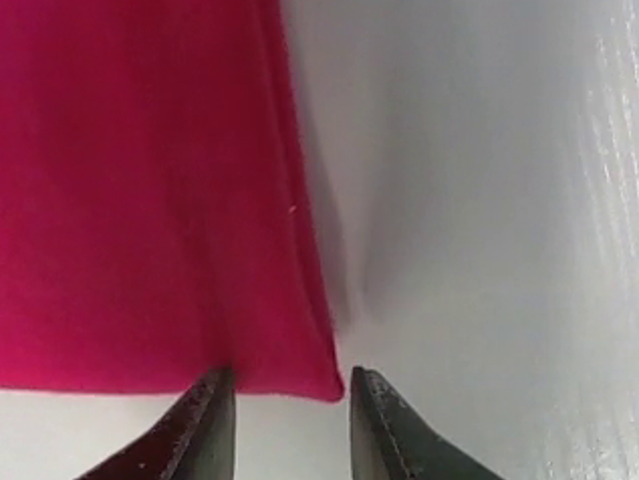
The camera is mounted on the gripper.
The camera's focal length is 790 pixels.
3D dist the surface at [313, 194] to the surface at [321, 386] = 1.6 in
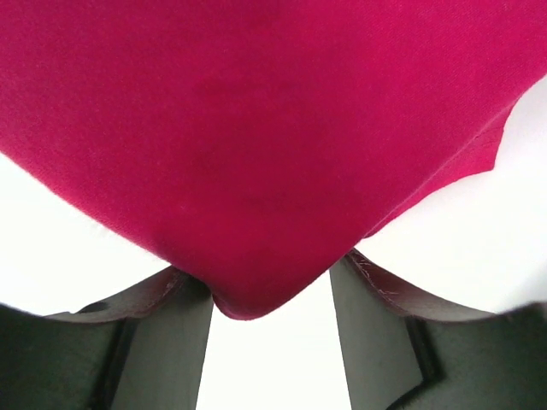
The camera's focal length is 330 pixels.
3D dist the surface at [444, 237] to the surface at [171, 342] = 5.4 in
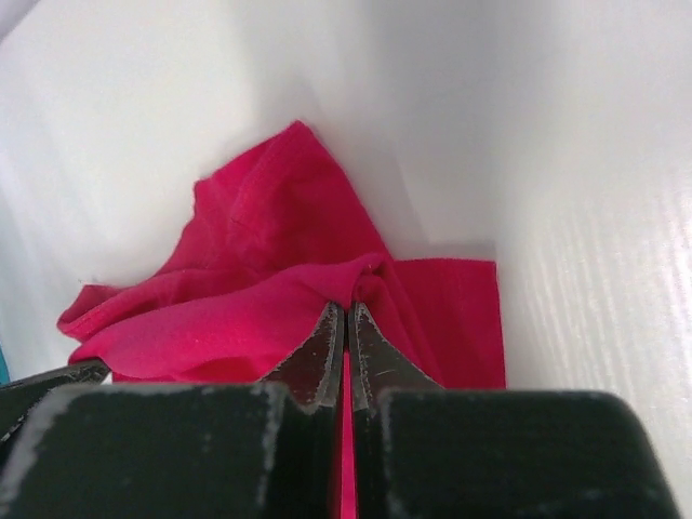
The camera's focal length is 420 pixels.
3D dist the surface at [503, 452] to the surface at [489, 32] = 6.9 in
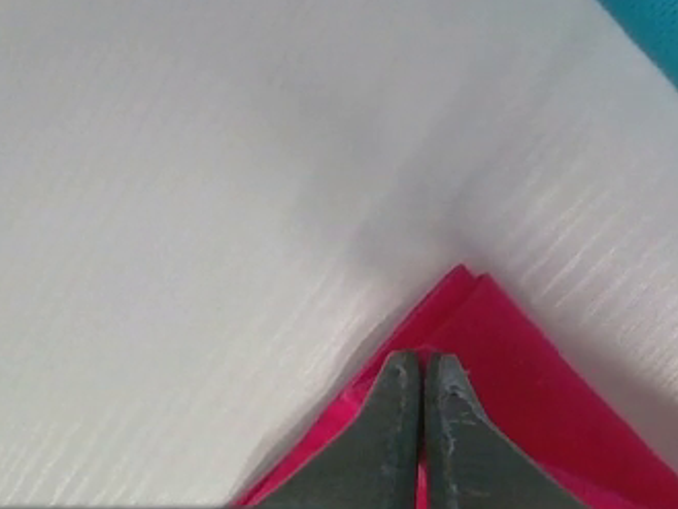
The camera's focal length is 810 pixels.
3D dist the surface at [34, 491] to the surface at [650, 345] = 6.4 in
